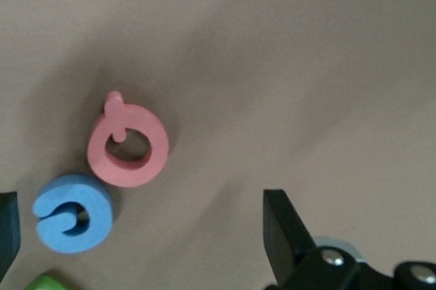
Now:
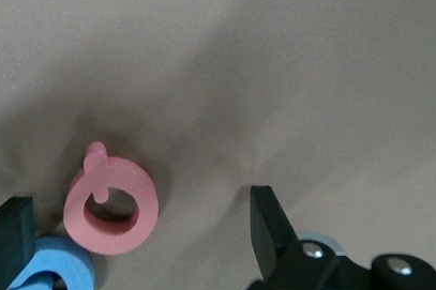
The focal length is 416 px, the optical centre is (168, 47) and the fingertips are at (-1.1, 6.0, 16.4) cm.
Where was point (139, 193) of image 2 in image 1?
[151, 134]
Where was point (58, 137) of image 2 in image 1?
[81, 89]
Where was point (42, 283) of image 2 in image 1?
[67, 212]
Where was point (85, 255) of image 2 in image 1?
[104, 187]
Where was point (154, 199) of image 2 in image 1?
[165, 139]
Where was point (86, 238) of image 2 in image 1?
[106, 172]
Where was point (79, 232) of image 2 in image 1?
[101, 167]
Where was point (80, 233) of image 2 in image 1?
[101, 168]
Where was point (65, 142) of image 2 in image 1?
[88, 92]
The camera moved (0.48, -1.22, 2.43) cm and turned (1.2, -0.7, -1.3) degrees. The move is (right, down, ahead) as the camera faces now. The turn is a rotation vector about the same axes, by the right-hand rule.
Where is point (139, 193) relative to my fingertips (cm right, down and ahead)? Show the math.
Same point in image 1: (151, 134)
Lens distortion: small
Corrected for the turn = (151, 134) rotated by (-1.2, 0.7, 1.3) degrees = (154, 143)
Parallax in y = 143 - 193 = -50 px
Pixels from centre = 143 - 47 = 96 px
Depth = (focal length * move down - pixels from centre * move ahead) / parallax = (416 * (-1.22) - 96 * 2.43) / (-50) = (-507.52 - 233.28) / (-50) = -740.8 / (-50) = 14.8 cm
Right of the camera = (x - centre x) * depth / focal length = (139 - 168) * 14.8 / 416 = -1.0 cm
Down from the camera = (y - centre y) * depth / focal length = (193 - 47) * 14.8 / 416 = 5.2 cm
Offset = (right, down, depth) - fingertips = (-1.0, 5.2, 14.8) - (-1.1, 6.0, 16.4) = (0.1, -0.8, -1.6) cm
If I closed now, would that point be between the fingertips? yes
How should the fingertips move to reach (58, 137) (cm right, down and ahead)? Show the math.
Same point in image 1: (81, 89)
Lens distortion: small
Corrected for the turn = (81, 89) rotated by (-1.2, 0.7, 1.3) degrees = (85, 96)
Parallax in y = 96 - 137 = -41 px
Pixels from centre = 96 - 47 = 49 px
Depth = (focal length * move down - pixels from centre * move ahead) / parallax = (416 * (-1.22) - 49 * 2.43) / (-41) = (-507.52 - 119.07) / (-41) = -626.59 / (-41) = 15.3 cm
Right of the camera = (x - centre x) * depth / focal length = (58 - 168) * 15.3 / 416 = -4.0 cm
Down from the camera = (y - centre y) * depth / focal length = (137 - 47) * 15.3 / 416 = 3.3 cm
Offset = (right, down, depth) - fingertips = (-4.0, 3.3, 15.3) - (-1.1, 6.0, 16.4) = (-2.9, -2.7, -1.1) cm
If I closed now, would that point be between the fingertips? no
